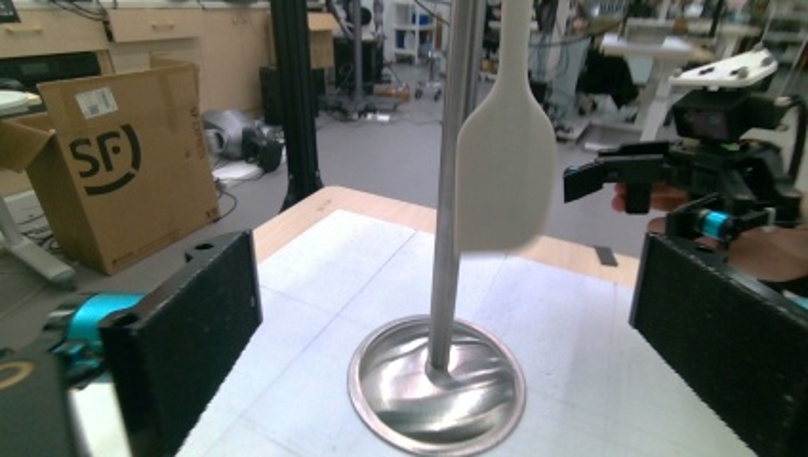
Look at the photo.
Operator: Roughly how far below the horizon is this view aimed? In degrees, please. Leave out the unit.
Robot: 29
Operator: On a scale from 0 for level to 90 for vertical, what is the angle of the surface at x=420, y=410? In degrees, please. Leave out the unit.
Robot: 2
